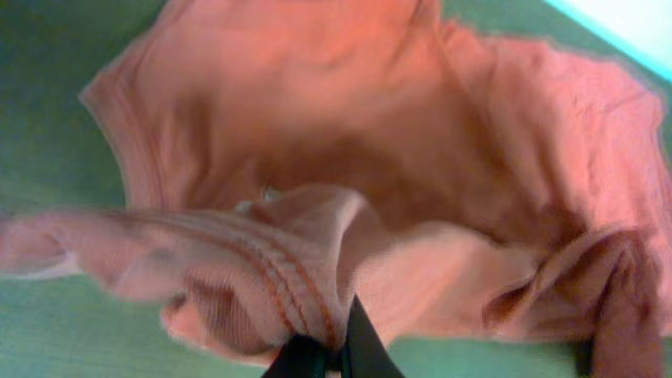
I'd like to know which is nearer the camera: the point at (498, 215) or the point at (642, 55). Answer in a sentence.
Looking at the point at (498, 215) and the point at (642, 55), what sits nearer the lens is the point at (498, 215).
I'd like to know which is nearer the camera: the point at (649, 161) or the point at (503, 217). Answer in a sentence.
Looking at the point at (649, 161) and the point at (503, 217), what sits nearer the lens is the point at (503, 217).
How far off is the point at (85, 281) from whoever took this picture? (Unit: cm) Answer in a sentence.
The point at (85, 281) is at a depth of 20.7cm.
